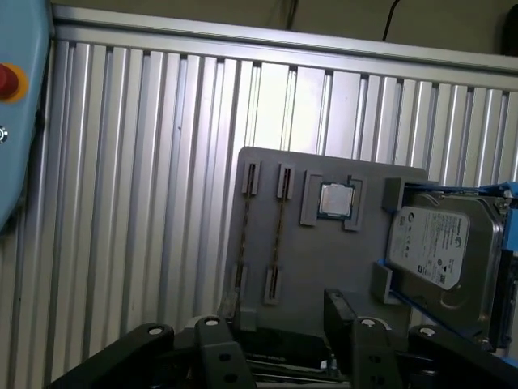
Q: In the camera image, which one lacks the other on its right side: the processor chip seen at column 336, row 200 or the hard drive?
A: The hard drive
Q: To set a cup at the far right of the pair in the image, next to which object should it go, the hard drive or the processor chip seen at column 336, row 200?
A: The hard drive
